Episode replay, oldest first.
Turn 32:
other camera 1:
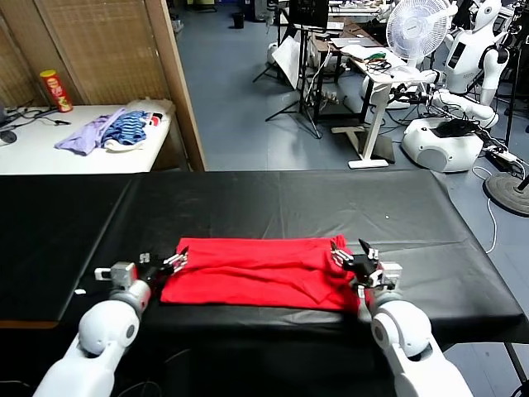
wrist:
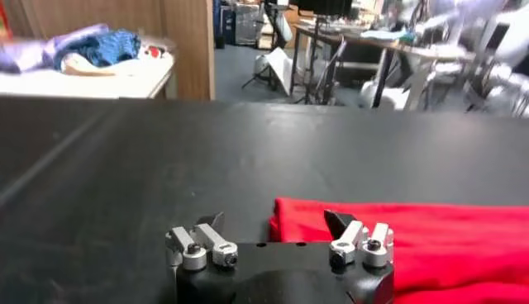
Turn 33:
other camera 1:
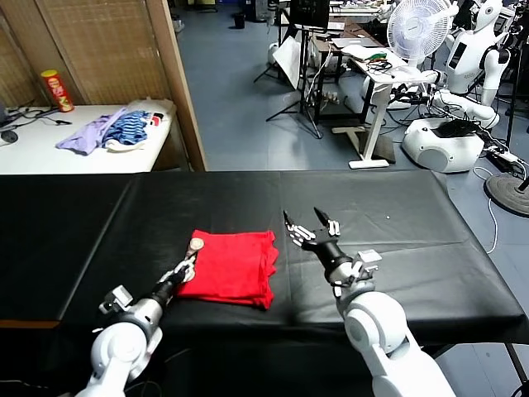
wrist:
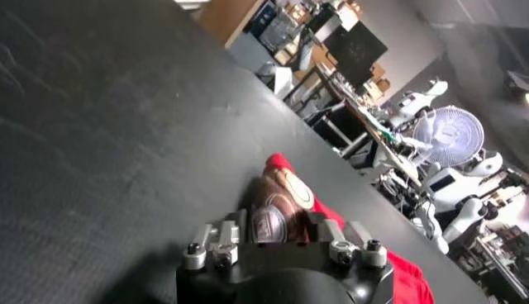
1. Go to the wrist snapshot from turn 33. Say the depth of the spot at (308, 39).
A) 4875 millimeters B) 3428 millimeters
B
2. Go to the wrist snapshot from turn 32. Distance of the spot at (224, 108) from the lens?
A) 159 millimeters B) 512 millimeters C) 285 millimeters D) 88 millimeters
B
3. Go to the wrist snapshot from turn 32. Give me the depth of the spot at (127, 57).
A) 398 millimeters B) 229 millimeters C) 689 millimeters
C
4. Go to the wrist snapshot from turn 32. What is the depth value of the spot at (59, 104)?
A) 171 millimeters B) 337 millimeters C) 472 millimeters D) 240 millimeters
C
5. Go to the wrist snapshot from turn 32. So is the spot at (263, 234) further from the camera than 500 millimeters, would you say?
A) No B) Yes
A
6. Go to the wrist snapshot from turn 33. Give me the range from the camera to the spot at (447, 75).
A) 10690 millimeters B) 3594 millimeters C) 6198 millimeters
C
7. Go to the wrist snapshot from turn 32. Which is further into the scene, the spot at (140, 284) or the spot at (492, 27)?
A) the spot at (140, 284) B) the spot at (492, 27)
B
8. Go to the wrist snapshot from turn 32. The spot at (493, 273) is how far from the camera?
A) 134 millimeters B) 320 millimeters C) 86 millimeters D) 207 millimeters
D
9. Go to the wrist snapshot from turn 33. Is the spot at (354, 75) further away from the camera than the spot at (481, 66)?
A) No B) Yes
A
